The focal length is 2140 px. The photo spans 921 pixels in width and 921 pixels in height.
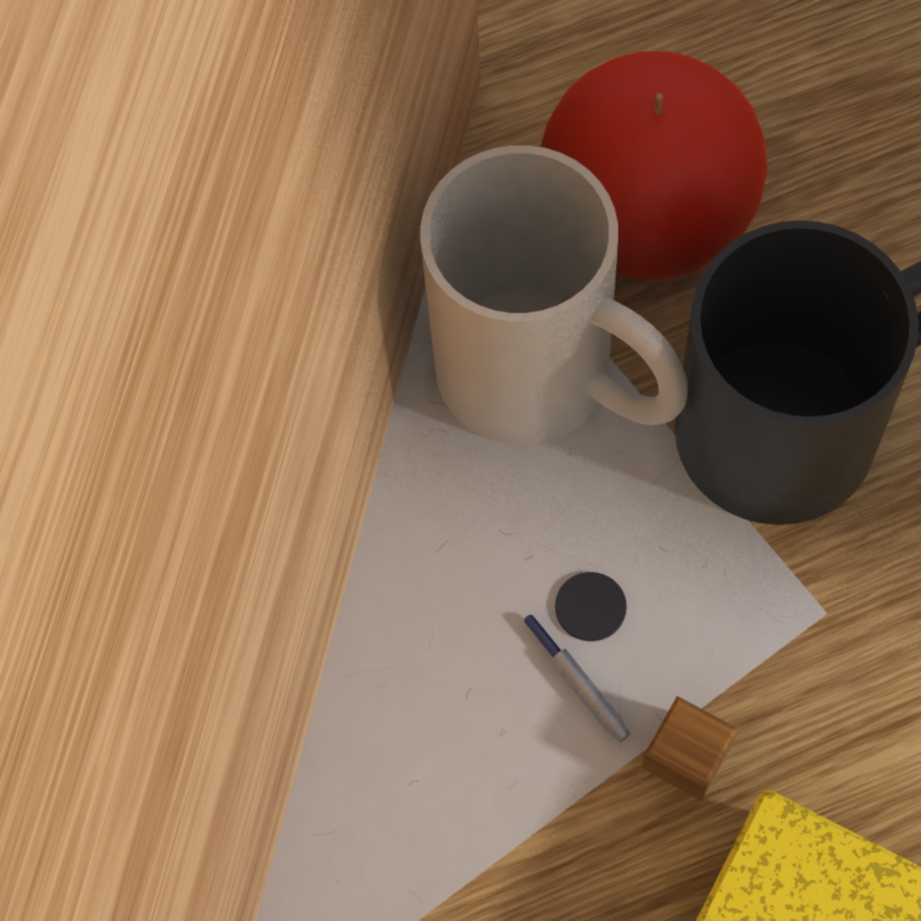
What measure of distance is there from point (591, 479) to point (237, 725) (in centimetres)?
20.7

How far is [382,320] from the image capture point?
0.737 metres

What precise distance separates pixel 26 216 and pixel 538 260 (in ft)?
1.443

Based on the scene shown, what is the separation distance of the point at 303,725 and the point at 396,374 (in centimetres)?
13.6

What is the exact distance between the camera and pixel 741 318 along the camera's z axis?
774 mm

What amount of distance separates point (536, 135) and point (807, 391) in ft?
0.493

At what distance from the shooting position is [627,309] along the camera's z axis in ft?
2.326

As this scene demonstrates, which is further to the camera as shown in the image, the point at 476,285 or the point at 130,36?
the point at 476,285

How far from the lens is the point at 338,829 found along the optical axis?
74.2 cm

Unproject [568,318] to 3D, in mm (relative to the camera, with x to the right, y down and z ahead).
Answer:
(35, -47, 700)

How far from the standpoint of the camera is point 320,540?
0.705 meters

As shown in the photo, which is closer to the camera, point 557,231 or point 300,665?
point 300,665

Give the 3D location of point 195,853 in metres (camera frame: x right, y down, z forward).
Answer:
(-0.075, 0.112, 0.608)

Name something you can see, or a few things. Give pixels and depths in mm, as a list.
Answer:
- cube (689, 748): 724 mm
- coin (590, 606): 766 mm

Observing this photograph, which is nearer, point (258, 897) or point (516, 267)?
point (258, 897)

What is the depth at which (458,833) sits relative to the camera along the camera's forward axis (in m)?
0.740

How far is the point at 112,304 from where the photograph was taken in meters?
0.420

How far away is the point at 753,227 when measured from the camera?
0.823 meters
